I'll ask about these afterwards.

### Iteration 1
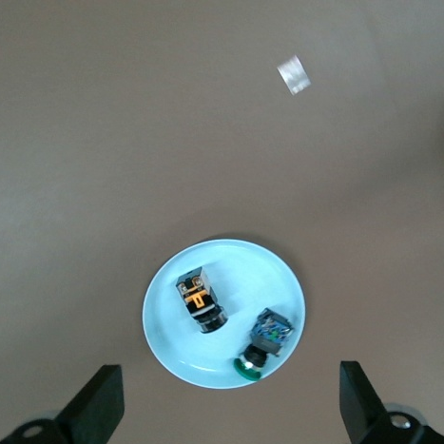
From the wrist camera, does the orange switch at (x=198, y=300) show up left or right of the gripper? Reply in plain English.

Left, as far as I can tell.


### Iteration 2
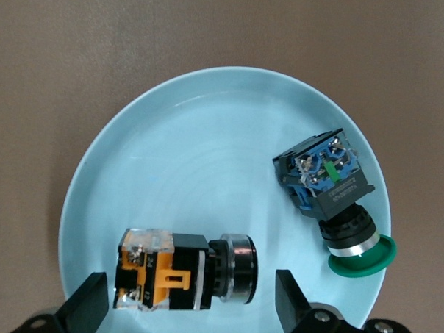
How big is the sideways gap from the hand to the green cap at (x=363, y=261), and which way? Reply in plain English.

Roughly 96 mm right.

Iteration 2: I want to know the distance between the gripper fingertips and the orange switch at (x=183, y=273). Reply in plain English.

Around 38 mm, I'd say.

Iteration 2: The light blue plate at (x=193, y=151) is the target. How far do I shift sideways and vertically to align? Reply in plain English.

It needs 0 mm right and 72 mm up.

